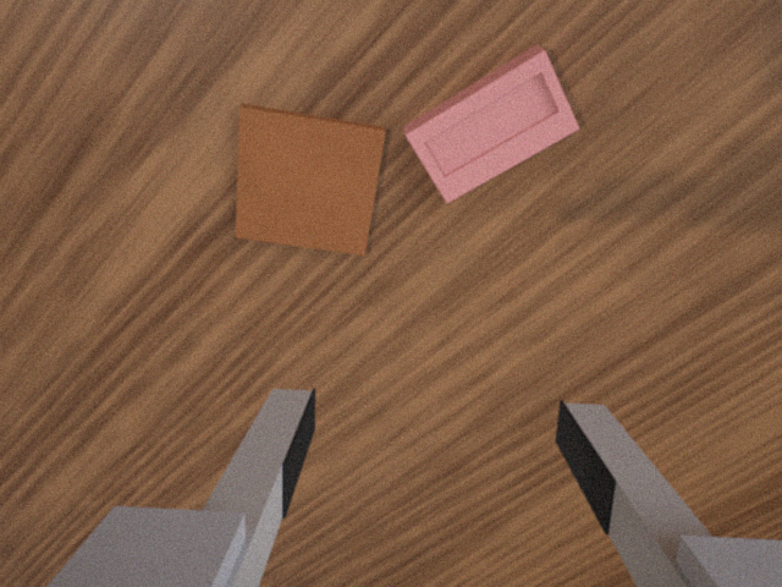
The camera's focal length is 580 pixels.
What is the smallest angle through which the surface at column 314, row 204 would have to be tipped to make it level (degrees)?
0
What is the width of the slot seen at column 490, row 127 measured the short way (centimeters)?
3
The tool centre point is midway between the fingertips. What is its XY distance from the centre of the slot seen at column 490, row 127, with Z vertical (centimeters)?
5
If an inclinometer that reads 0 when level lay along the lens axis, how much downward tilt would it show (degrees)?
57
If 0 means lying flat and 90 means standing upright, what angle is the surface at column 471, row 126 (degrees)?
0
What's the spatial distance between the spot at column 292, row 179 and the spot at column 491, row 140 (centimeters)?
13
